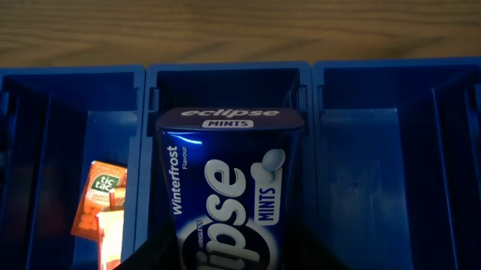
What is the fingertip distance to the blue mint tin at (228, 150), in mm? 47 mm.
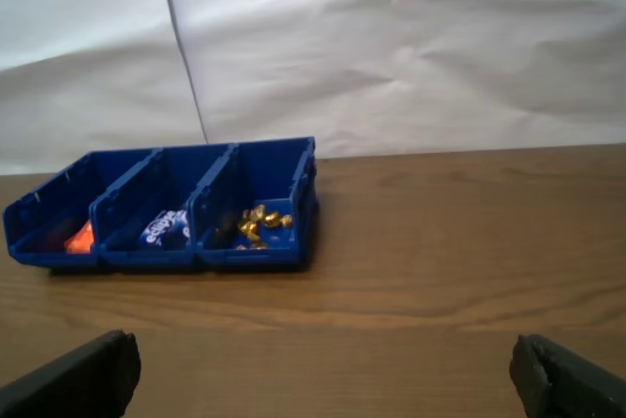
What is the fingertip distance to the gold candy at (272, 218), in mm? 364 mm.
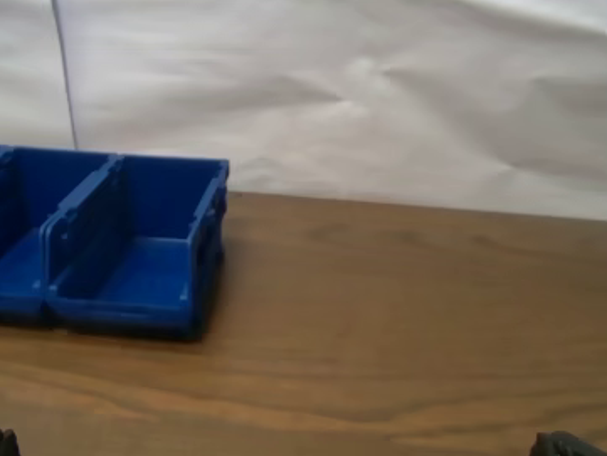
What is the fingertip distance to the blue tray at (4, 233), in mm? 439 mm.
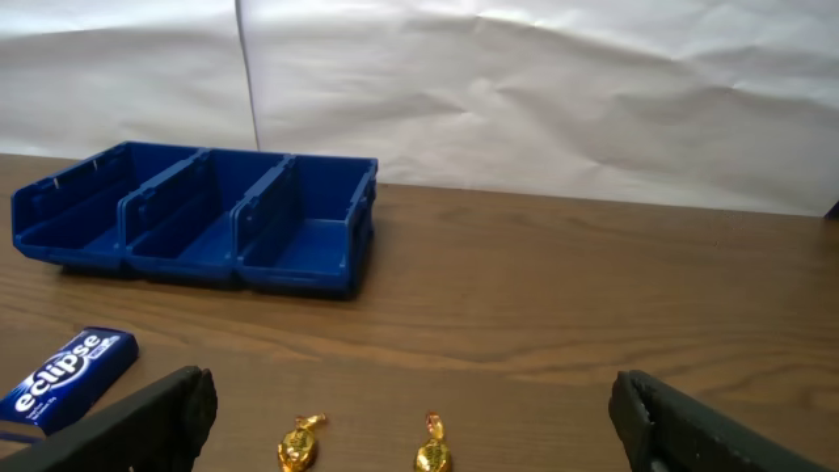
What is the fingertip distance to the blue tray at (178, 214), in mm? 407 mm.
